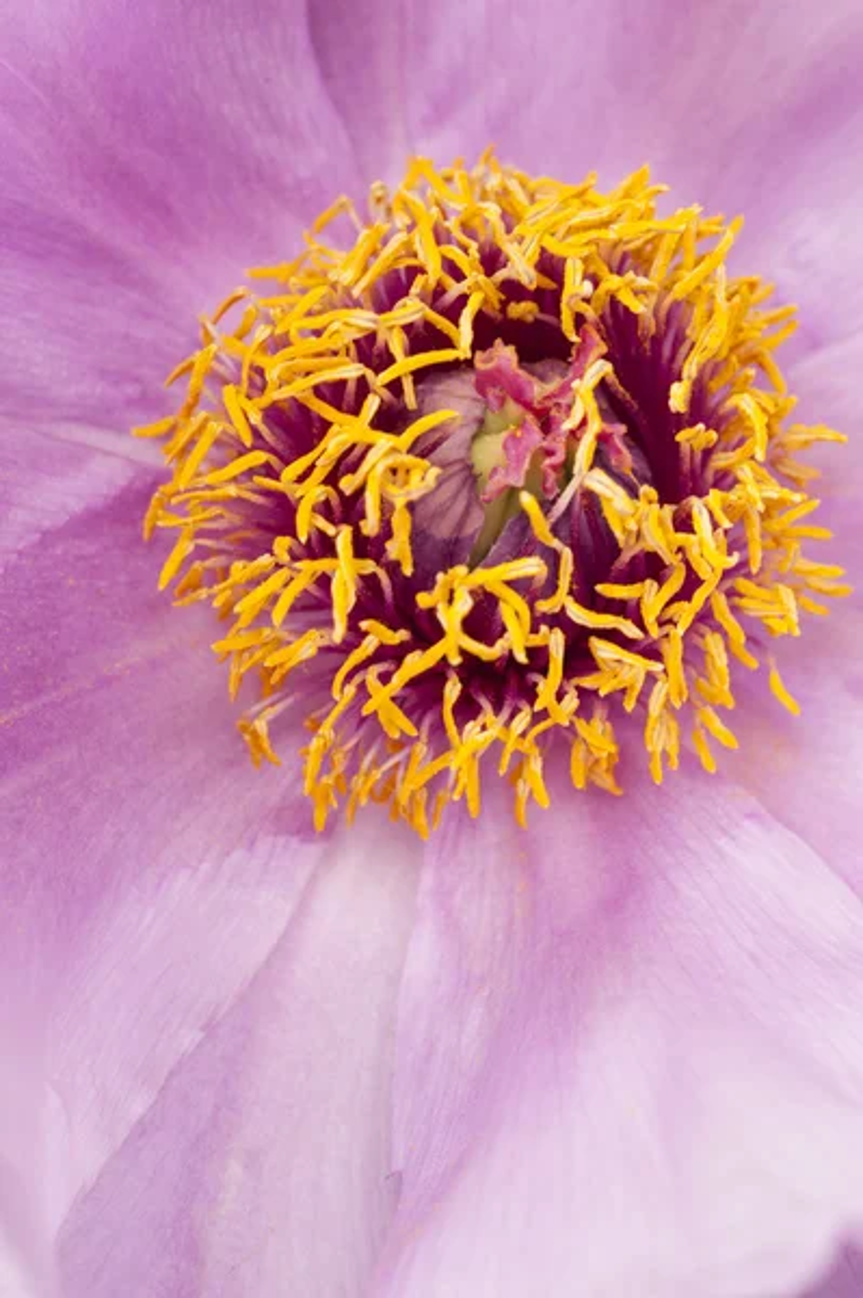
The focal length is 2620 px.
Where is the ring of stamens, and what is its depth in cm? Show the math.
Pixel: (366, 472)
Endpoints: (217, 641), (788, 329)
Span in the image = sqrt((788 - 217)^2 + (641 - 329)^2) = 651 px
Real span ≈ 4.7 cm
Depth = focal length * real span / span in the image = 2620 * 4.7 / 651 = 18.9 cm
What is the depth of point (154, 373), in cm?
19.5
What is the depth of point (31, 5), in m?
0.183
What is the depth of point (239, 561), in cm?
19.0
